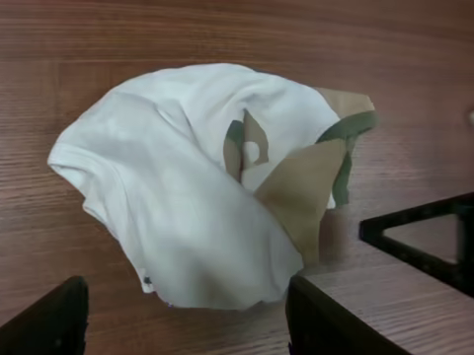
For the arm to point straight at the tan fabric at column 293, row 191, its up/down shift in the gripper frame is 5.0 cm down.
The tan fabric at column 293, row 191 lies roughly 18.3 cm from the fingertips.
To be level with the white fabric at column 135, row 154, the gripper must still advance 12.3 cm.
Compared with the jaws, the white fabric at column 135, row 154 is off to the left.
